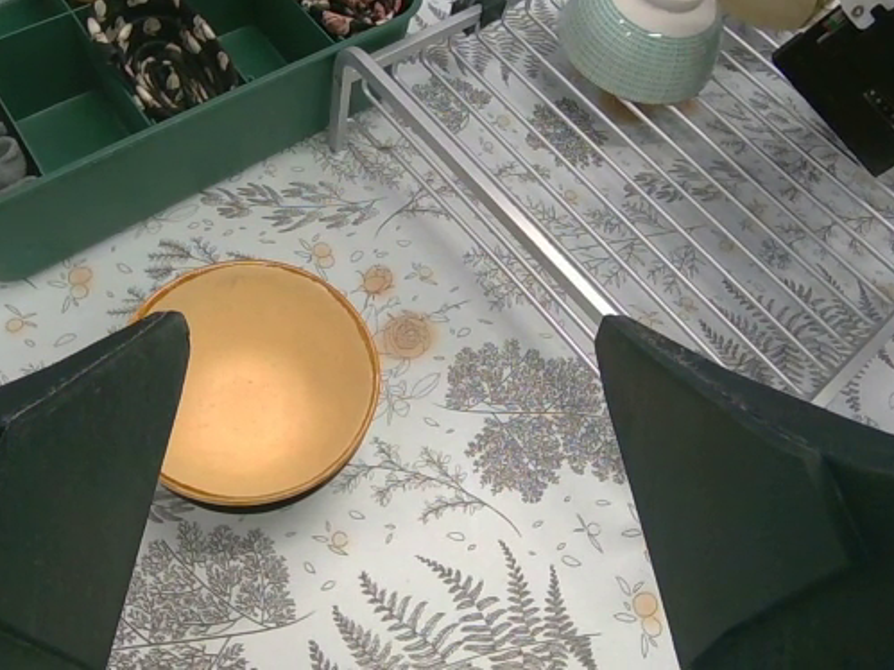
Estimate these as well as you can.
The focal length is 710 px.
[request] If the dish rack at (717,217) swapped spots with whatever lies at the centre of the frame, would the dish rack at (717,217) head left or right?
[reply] Left
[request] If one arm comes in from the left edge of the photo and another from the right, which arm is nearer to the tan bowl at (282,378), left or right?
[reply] Left
